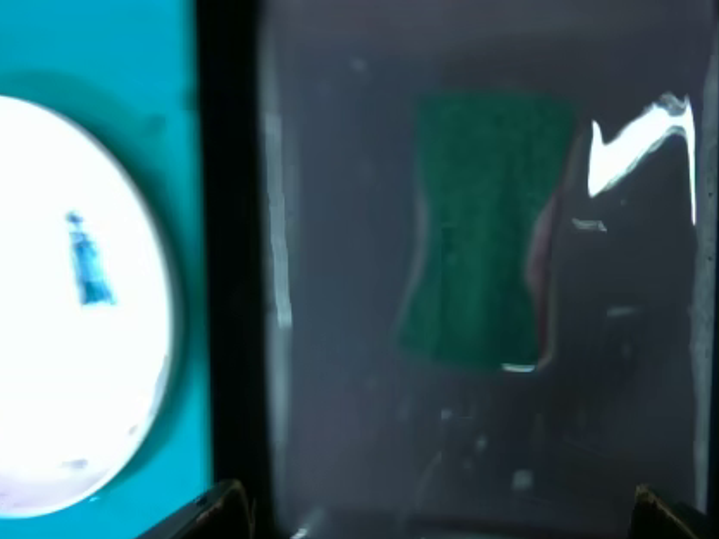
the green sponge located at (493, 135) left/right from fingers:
right by 0.019 m
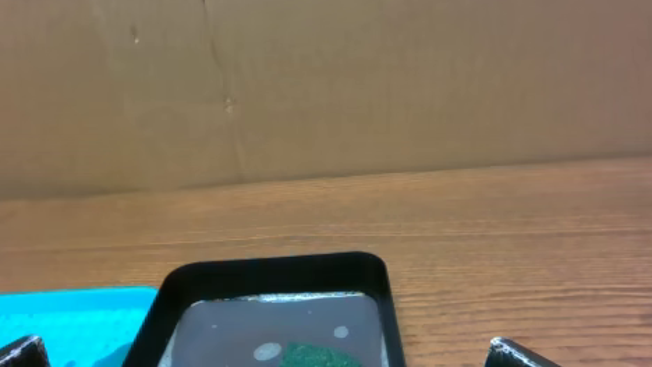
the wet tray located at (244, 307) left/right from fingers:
left by 0.018 m
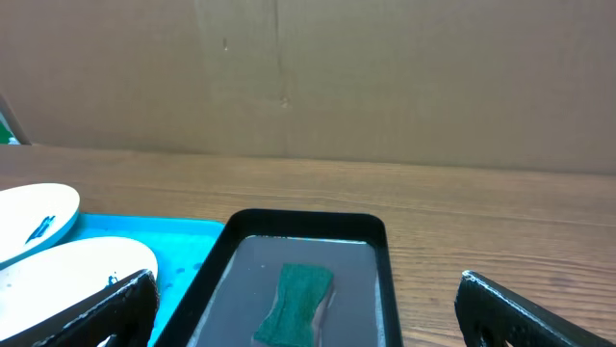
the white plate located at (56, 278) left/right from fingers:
left by 0.277 m
